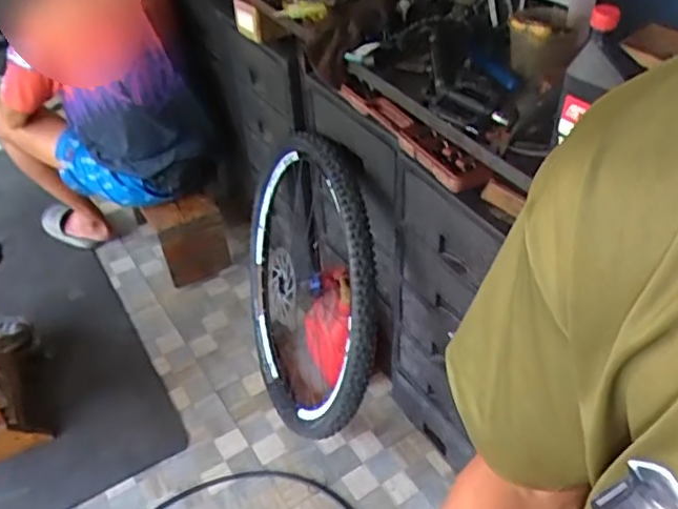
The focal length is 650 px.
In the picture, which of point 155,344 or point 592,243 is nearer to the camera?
point 592,243

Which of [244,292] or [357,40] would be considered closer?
[357,40]

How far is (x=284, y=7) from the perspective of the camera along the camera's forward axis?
4.423 ft

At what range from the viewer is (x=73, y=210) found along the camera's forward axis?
2.157 meters

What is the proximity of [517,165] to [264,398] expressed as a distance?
3.269 feet

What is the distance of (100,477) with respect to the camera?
1.520m

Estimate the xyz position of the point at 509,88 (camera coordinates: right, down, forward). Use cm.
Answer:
(27.5, -26.8, 103.4)

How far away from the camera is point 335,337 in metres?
1.486

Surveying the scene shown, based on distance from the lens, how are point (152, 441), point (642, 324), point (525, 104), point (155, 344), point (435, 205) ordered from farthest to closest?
point (155, 344), point (152, 441), point (435, 205), point (525, 104), point (642, 324)

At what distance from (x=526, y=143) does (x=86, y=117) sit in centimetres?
126.0

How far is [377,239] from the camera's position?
4.352 feet

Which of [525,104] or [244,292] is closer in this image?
[525,104]

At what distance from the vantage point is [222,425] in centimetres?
161.5

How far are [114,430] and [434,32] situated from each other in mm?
1195

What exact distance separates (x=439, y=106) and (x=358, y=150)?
31.1 centimetres

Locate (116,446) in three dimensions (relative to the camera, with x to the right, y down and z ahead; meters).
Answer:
(-0.526, 0.454, 1.564)

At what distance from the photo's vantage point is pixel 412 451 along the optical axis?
1.516 m

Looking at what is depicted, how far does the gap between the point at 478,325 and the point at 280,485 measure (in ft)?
3.934

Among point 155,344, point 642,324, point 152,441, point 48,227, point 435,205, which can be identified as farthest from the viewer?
point 48,227

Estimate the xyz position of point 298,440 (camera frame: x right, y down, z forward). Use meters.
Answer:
(-0.097, 0.443, 1.554)

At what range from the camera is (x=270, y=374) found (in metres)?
1.658

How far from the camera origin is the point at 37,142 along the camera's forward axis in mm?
1836

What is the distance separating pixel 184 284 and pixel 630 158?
182.8 centimetres
